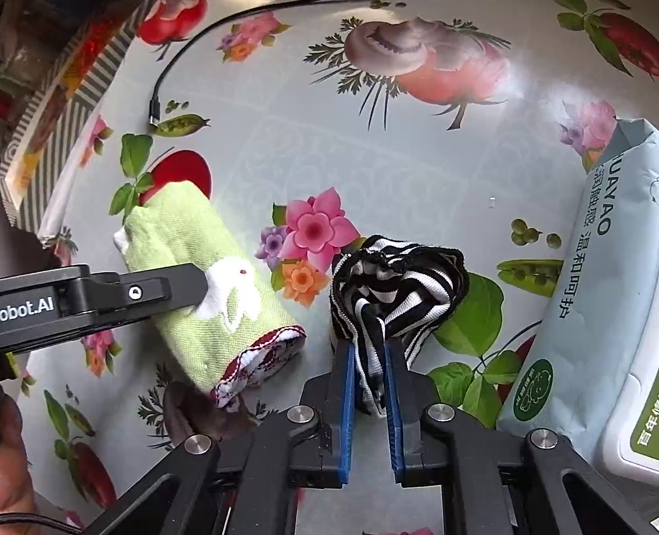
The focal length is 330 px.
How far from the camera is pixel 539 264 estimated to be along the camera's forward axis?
12.9 cm

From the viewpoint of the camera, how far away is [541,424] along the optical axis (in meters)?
0.08

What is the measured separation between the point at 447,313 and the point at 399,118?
103mm

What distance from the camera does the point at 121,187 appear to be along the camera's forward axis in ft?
0.71

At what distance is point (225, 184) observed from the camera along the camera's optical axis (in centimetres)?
18.3

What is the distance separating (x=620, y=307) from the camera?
71 mm

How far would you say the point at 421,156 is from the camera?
152 mm

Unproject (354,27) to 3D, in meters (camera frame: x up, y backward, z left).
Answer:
(0.158, -0.178, -0.012)

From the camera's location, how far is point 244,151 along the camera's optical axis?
183 mm

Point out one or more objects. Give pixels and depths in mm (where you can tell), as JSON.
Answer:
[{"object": "black cable", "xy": [312, 0]}, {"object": "black-and-white striped cloth", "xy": [398, 284], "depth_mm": 117}]

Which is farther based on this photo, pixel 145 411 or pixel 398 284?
pixel 145 411

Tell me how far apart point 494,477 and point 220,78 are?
25.8 centimetres

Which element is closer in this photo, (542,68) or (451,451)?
(451,451)

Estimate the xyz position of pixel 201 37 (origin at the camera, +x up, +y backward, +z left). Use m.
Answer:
(0.191, -0.217, 0.114)

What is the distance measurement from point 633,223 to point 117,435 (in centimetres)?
31.6

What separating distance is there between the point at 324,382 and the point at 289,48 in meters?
0.21

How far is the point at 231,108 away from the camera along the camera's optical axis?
193 mm

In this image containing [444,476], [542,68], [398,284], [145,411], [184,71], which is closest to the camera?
[444,476]
